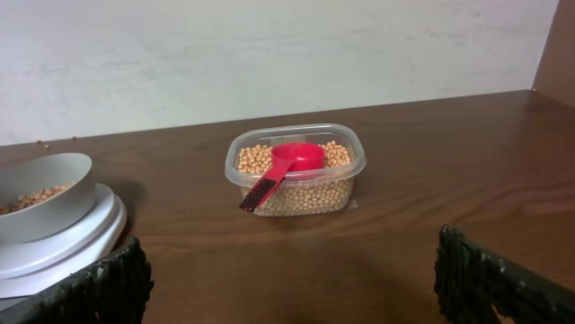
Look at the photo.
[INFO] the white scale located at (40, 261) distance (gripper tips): 30 cm.
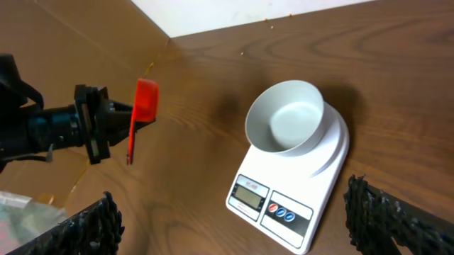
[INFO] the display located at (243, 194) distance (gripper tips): 30 cm.
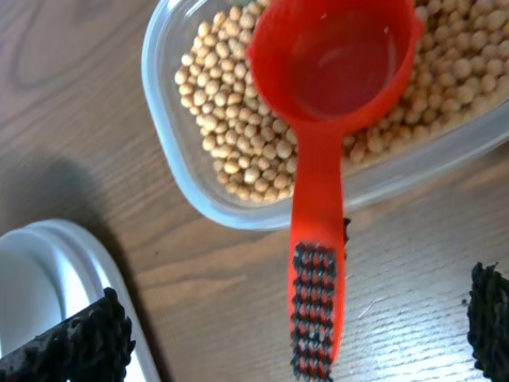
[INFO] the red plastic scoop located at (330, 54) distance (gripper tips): 11 cm.
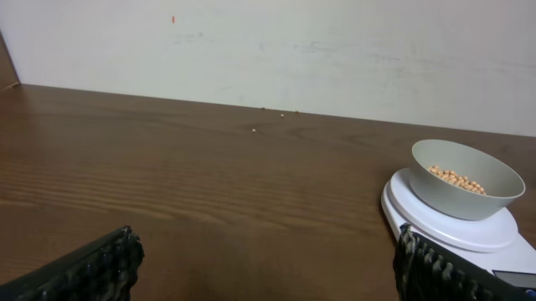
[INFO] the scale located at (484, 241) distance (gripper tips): 30 cm.
